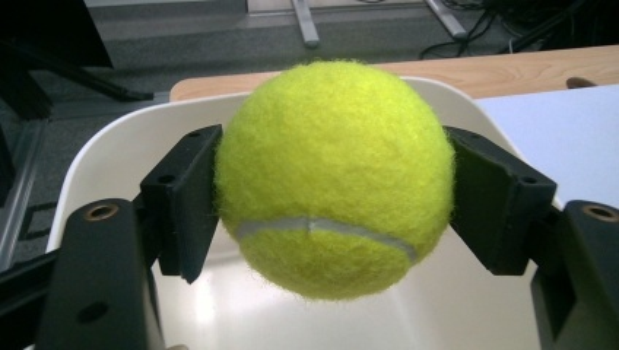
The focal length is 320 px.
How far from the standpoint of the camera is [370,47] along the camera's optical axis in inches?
60.91

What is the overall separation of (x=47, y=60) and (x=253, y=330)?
1212 millimetres

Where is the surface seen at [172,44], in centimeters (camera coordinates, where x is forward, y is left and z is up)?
(141.2, 61.0, 58.6)

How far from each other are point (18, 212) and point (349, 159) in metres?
1.246

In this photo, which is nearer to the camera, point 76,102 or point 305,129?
point 305,129

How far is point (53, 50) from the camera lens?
109.5 cm

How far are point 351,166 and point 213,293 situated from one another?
20.3 centimetres

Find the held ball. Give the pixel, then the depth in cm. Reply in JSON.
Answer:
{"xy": [332, 178], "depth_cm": 7.2}

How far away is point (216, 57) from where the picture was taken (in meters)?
1.392

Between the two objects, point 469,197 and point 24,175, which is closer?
point 469,197

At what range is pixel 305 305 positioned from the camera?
23.5 cm

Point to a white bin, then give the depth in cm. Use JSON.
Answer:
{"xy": [110, 143], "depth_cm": 13.3}

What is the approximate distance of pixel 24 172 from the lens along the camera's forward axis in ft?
3.342

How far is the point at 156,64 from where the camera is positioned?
52.54 inches

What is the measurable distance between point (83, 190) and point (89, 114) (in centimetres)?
129.2

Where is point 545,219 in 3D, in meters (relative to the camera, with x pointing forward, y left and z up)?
(0.076, -0.057, -0.011)

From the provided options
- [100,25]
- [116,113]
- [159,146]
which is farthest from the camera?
[100,25]

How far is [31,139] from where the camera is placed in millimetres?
1087

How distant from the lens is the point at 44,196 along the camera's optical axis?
3.242ft
